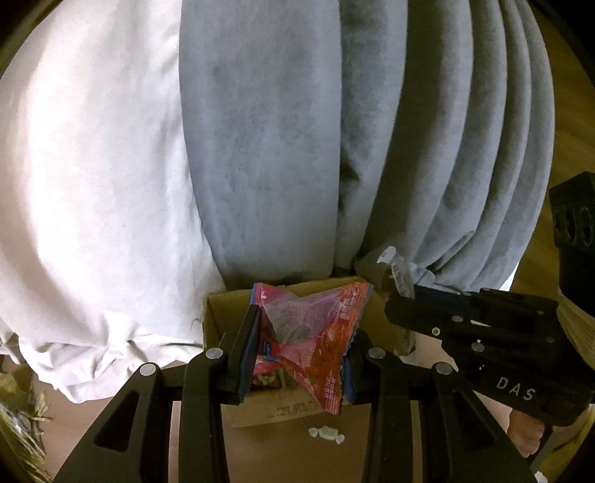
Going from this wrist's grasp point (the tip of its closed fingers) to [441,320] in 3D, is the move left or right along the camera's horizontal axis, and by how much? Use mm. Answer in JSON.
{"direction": "right", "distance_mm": 79}

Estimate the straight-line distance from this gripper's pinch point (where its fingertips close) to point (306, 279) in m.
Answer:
0.19

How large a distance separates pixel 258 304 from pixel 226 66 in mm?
216

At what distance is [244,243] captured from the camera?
0.29 m

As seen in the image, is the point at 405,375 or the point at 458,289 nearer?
the point at 405,375

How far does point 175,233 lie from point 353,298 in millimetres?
190

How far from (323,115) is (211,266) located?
0.709ft

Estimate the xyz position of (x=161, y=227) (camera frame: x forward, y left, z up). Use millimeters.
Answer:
(194, 129, 22)

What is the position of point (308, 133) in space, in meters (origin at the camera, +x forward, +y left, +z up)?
(0.186, -0.012, 0.105)

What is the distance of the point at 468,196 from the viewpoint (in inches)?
11.23

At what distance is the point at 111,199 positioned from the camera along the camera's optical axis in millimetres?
141

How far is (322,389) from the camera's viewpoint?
8.2cm

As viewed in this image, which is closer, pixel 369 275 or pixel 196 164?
pixel 196 164

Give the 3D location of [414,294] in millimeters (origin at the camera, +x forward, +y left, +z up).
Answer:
(125, -73, -27)

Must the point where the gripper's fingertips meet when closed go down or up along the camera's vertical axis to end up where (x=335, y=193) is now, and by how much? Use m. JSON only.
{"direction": "up", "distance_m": 0.093}

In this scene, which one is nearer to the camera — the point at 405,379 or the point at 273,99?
the point at 405,379

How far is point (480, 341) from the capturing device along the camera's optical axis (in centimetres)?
8.2

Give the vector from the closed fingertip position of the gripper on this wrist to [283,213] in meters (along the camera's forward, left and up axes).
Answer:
(0.113, 0.012, 0.075)

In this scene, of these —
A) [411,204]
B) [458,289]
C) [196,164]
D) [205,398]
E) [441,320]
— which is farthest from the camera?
[458,289]

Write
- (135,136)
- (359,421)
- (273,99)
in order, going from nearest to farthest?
(135,136)
(273,99)
(359,421)

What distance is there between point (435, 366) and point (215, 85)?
0.873 ft

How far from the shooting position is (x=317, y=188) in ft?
0.72

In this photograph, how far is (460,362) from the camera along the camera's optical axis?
75 millimetres

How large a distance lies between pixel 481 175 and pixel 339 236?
0.26 m

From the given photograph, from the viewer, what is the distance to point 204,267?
0.865 feet

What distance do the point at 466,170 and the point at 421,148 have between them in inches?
5.59

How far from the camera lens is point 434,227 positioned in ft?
1.16
